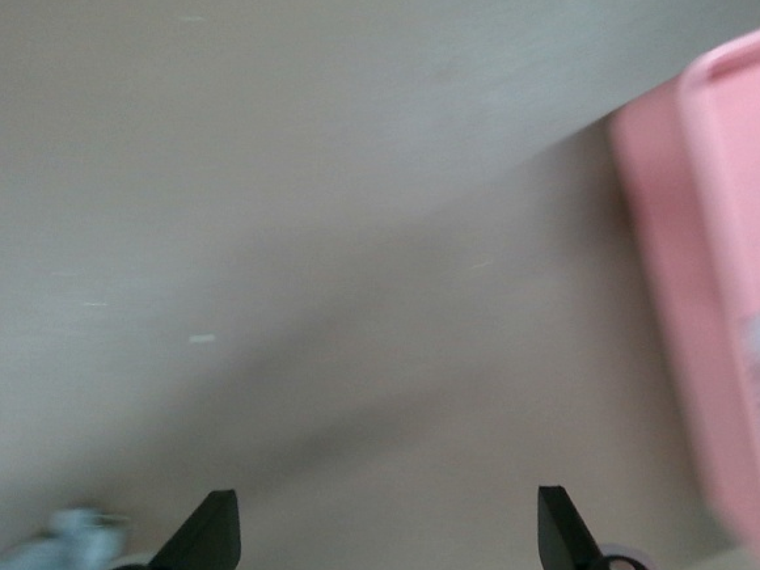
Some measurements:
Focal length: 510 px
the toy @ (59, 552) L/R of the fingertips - Left.
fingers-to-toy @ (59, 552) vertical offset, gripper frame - Down 128 millimeters.
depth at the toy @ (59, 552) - 348 millimeters.
